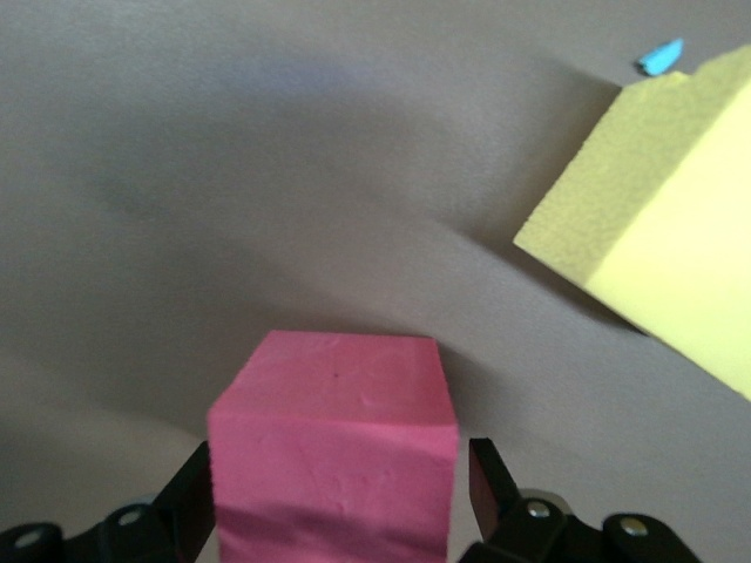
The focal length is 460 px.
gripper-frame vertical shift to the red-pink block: 3.1 centimeters up.
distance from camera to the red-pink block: 10.7 centimeters.
